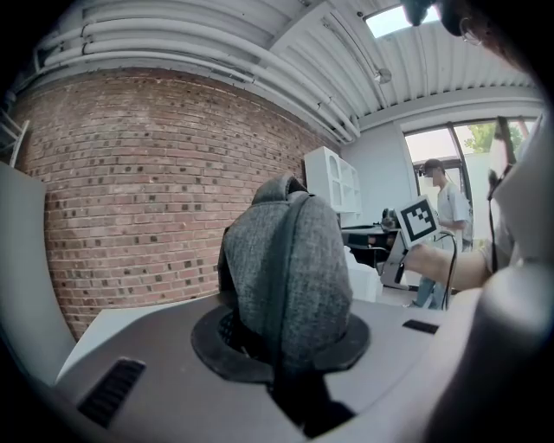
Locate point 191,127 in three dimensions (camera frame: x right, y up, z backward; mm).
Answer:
(-602, 664, -716)

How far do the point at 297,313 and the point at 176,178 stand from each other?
938 mm

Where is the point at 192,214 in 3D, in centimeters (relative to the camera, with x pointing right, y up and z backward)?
(-52.7, 4.2, -74.0)

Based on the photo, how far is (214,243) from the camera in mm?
818

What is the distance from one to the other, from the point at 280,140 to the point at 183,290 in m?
1.524

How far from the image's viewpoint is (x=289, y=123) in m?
1.346

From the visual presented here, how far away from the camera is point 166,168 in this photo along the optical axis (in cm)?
63.6

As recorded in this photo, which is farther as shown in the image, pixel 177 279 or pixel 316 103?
pixel 316 103

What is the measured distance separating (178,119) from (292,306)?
1184 mm

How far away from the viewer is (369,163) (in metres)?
1.850

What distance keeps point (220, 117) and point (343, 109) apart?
195.6 cm

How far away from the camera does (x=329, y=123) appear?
1.603 m

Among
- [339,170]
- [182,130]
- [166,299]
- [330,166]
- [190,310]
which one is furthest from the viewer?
[339,170]

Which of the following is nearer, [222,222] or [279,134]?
[222,222]

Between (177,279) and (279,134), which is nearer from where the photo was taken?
(177,279)

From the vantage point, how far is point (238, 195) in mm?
943

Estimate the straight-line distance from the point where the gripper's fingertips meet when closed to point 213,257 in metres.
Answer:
0.842

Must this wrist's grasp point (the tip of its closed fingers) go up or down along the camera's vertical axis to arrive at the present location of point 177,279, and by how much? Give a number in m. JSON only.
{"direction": "down", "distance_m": 0.311}

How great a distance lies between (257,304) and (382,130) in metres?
2.832

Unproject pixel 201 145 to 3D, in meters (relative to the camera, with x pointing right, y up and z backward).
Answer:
(-0.527, 0.527, -0.769)

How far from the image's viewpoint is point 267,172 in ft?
3.670

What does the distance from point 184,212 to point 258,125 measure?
3.317 ft

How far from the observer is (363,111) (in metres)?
1.587

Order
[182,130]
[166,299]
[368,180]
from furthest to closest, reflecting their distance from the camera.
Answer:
1. [368,180]
2. [182,130]
3. [166,299]

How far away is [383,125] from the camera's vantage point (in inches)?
60.90

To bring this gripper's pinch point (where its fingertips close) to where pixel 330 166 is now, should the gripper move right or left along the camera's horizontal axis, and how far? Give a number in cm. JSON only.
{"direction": "right", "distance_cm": 52.3}

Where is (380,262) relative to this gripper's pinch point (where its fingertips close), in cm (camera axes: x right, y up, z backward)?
(18.1, -2.3, -8.6)
